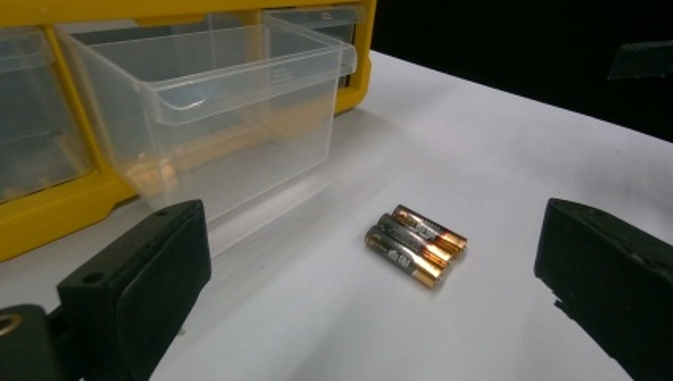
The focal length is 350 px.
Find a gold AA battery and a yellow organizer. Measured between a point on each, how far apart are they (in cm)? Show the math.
Gold AA battery: pixel (410, 262), depth ≈ 19.8 cm
Yellow organizer: pixel (43, 215), depth ≈ 18.2 cm
Difference in the image plane ≈ 20.1 cm
Depth difference = 19.8 − 18.2 = 1.6 cm
Straight-line distance = √(difference in the image plane² + depth difference²) = √(20.1² + 1.6²) = 20.2 cm
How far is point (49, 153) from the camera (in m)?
0.185
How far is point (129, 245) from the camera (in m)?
0.068
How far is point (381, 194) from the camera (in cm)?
25.9
